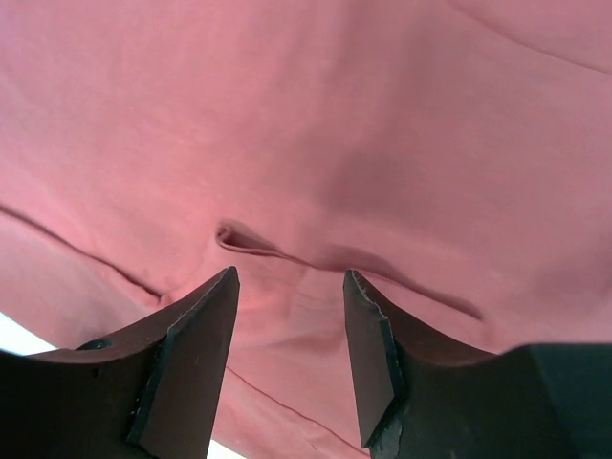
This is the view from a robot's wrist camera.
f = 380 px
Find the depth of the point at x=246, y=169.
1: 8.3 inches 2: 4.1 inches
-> 1
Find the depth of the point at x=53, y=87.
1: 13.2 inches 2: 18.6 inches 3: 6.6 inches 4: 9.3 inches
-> 4
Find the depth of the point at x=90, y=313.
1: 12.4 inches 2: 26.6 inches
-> 1
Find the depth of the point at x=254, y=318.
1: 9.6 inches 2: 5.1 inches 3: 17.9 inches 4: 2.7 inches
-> 1
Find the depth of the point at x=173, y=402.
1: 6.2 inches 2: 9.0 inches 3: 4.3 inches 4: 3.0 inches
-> 4
